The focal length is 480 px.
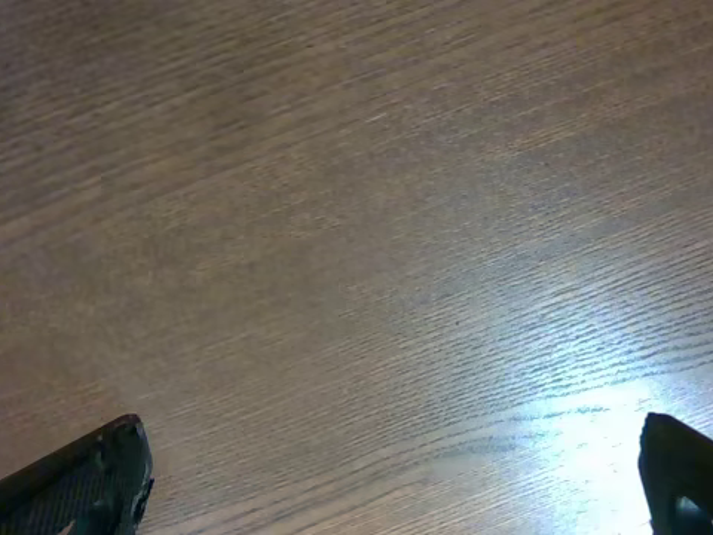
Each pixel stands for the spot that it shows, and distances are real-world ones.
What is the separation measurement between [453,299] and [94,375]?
6.28 inches

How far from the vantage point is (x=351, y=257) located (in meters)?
0.207

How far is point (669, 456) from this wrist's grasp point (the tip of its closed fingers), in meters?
0.052

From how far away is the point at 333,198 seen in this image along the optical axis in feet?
0.660

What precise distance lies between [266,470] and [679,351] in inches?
8.18

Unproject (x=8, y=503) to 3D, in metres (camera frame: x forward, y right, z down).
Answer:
(0.064, -0.045, 0.030)

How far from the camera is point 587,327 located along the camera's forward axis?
0.726ft

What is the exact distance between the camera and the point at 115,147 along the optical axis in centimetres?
19.2

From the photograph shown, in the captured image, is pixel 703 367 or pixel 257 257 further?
pixel 703 367

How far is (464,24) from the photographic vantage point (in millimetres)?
188

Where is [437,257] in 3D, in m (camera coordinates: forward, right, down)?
(0.209, 0.036, -0.004)

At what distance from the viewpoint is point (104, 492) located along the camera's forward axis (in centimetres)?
8.3

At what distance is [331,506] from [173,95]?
19.7 centimetres

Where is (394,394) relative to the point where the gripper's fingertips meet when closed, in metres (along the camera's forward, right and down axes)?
(0.128, 0.013, 0.024)

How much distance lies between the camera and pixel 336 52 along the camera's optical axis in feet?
0.617

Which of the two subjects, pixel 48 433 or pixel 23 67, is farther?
pixel 48 433

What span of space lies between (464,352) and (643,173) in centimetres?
11.3

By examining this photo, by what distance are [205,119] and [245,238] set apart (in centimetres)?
4.9

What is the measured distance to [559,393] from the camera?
8.99 inches

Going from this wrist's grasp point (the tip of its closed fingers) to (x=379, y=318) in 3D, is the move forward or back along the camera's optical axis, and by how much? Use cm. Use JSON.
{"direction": "forward", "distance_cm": 11.9}

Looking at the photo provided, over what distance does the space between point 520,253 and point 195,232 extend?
0.458 ft

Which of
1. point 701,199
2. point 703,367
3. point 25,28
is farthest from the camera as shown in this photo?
point 703,367

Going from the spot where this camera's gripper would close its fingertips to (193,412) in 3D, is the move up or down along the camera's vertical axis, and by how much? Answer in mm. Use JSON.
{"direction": "down", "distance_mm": 30}

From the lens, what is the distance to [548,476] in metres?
0.239

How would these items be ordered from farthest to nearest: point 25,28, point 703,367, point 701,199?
point 703,367 > point 701,199 > point 25,28

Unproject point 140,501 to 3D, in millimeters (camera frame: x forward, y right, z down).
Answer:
(94, -41, 45)
